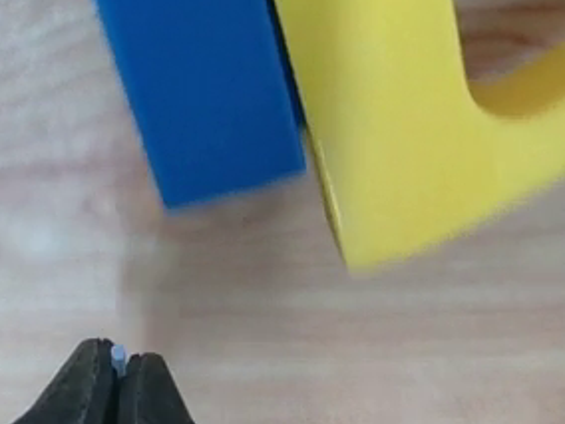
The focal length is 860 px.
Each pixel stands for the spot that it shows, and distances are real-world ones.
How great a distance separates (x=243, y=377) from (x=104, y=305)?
31 millimetres

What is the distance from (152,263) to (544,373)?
0.076 metres

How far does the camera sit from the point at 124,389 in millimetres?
118

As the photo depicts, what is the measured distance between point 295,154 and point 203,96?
0.014m

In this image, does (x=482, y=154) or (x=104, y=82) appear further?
(x=104, y=82)

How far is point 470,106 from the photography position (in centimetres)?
11.1

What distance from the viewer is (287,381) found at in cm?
16.6

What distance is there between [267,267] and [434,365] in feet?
0.123

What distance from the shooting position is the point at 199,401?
6.61 inches

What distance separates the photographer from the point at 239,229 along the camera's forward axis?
151 mm

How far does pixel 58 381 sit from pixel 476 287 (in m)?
0.076

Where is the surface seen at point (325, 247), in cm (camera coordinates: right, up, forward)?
(0.7, -0.6, 15.3)

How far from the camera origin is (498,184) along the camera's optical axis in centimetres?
11.6

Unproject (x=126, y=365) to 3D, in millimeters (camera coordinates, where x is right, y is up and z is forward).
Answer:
(-25, -24, 132)

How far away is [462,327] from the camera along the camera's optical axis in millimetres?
161

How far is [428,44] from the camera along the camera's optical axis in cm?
10.6

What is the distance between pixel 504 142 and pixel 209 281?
0.205 feet

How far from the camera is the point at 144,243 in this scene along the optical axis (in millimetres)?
151

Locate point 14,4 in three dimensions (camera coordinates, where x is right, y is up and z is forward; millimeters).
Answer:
(-42, 33, 131)
